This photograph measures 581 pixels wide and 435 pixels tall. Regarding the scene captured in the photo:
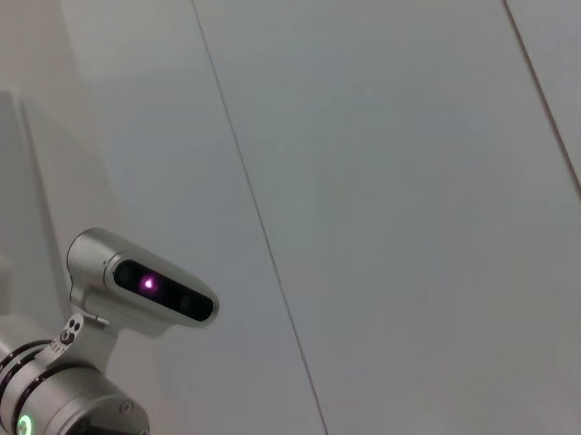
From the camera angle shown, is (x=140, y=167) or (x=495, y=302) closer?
(x=495, y=302)

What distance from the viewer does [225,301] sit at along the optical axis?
820 mm

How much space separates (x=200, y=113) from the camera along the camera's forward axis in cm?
80.9

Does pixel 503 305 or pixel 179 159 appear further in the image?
pixel 179 159

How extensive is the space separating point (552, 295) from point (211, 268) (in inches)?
18.19

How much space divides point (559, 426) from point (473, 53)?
279 mm

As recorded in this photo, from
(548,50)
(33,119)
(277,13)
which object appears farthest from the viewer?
(33,119)

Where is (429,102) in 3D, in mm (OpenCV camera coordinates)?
(112, -93, 535)

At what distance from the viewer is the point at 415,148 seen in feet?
1.811

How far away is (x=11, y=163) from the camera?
1.363 meters

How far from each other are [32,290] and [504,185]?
1057 mm

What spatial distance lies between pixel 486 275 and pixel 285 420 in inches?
13.36

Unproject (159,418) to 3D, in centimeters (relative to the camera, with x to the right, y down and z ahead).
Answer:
(-19.8, 30.3, 100.6)

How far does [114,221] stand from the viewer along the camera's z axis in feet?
3.459

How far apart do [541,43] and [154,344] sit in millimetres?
724

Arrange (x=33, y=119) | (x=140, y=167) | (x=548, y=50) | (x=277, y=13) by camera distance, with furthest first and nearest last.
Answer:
(x=33, y=119) > (x=140, y=167) > (x=277, y=13) > (x=548, y=50)

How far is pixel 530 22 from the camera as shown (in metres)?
0.459

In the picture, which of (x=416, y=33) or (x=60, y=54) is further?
(x=60, y=54)

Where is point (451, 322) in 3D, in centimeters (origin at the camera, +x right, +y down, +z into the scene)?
(13.1, 8.6, 54.6)

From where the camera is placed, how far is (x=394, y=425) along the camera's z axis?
2.016 feet

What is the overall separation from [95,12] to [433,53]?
66.2cm

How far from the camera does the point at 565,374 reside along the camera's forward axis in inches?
18.58

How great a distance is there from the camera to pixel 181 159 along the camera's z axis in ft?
2.824
